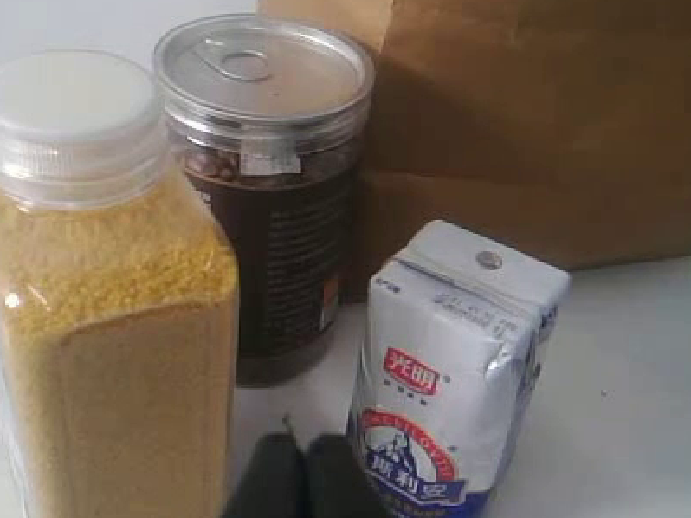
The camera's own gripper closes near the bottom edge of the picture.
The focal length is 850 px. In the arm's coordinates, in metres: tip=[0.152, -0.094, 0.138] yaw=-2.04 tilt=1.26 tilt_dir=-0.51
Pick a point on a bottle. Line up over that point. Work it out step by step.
Bottle: pixel (97, 326)
Going straight down, the gripper lands: below the image
Offset right in the image ~ -0.039 m
Offset up in the image ~ 0.055 m
Image right, in the arm's axes = (cos(yaw), sin(yaw)) = (cos(-2.04), sin(-2.04)) = (-0.452, -0.892)
Image up, in the arm's axes = (-sin(yaw), cos(yaw)) = (0.892, -0.452)
Move = offset right * image right + offset up * image up = -0.039 * (-0.452, -0.892) + 0.055 * (0.892, -0.452) = (0.067, 0.010) m
Target = tip + move = (0.152, -0.094) + (0.067, 0.010) = (0.219, -0.084) m
Distance to move = sqrt(0.067**2 + 0.010**2) = 0.068 m
Lined up already (within 0.02 m)? 0.068 >= 0.02, so no
